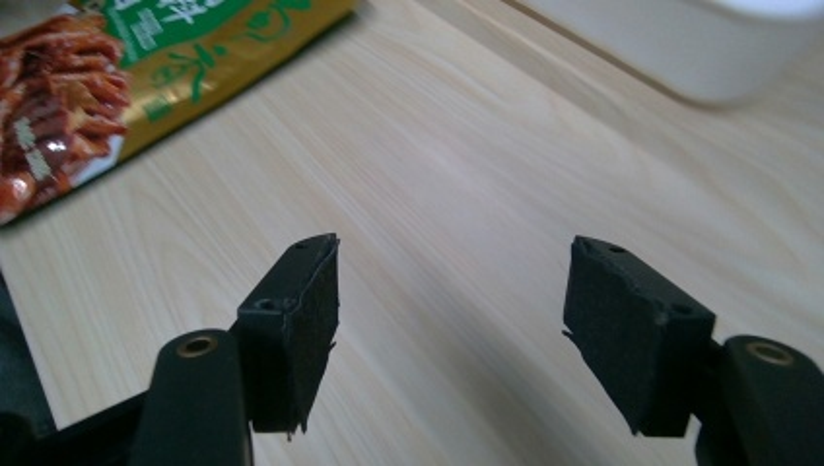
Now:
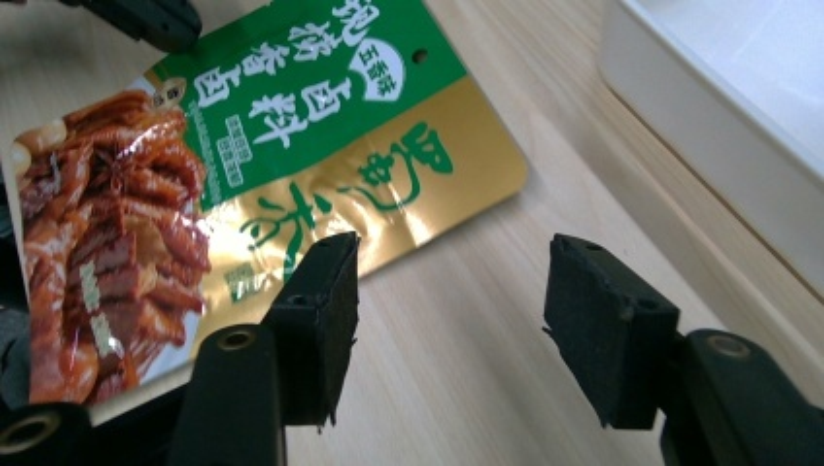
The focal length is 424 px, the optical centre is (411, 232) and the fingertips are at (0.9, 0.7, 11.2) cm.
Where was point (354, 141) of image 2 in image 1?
[241, 9]
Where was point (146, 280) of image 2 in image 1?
[75, 120]
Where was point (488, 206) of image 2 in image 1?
[333, 21]
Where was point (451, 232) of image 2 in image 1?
[311, 45]
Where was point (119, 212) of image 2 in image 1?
[49, 84]
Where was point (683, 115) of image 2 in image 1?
out of view
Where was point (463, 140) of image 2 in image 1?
out of view
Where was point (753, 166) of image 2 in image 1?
out of view
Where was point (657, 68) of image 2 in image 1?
out of view
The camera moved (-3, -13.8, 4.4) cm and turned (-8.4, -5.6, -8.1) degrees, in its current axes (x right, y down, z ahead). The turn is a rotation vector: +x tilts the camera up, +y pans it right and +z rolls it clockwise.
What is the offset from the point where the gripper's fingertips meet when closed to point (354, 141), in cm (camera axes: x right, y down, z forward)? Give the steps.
Match in image 1: (241, 9)
Lens distortion: small
With the camera's turn undone = (241, 9) rotated by (8.4, 5.6, 8.1) degrees = (313, -90)
Parallax in y = -90 - 141 = -231 px
Pixels from centre = -90 - 232 = -322 px
Depth = (focal length * move down - pixels from centre * move ahead) / parallax = (424 * (-13.8) - (-322) * 4.4) / (-231) = (-5851.2 - (-1416.8)) / (-231) = -4434.4 / (-231) = 19.2 cm
Right of the camera = (x - centre x) * depth / focal length = (354 - 411) * 19.2 / 424 = -2.6 cm
Down from the camera = (y - centre y) * depth / focal length = (141 - 232) * 19.2 / 424 = -4.1 cm
From the fingertips = (right, down, depth) - fingertips = (-2.6, -4.1, 19.2) - (0.9, 0.7, 11.2) = (-3.5, -4.8, 8.0) cm
Would closing now pinch that exact spot? no
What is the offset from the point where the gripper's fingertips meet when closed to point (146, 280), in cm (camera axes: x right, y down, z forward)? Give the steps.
Match in image 1: (75, 120)
Lens distortion: small
With the camera's turn undone = (75, 120) rotated by (8.4, 5.6, 8.1) degrees = (144, 17)
Parallax in y = 17 - 280 = -263 px
Pixels from centre = 17 - 232 = -215 px
Depth = (focal length * move down - pixels from centre * move ahead) / parallax = (424 * (-13.8) - (-215) * 4.4) / (-263) = (-5851.2 - (-946)) / (-263) = -4905.2 / (-263) = 18.7 cm
Right of the camera = (x - centre x) * depth / focal length = (146 - 411) * 18.7 / 424 = -11.7 cm
Down from the camera = (y - centre y) * depth / focal length = (280 - 232) * 18.7 / 424 = 2.1 cm
From the fingertips = (right, down, depth) - fingertips = (-11.7, 2.1, 18.7) - (0.9, 0.7, 11.2) = (-12.6, 1.4, 7.5) cm
Would closing now pinch that exact spot? no
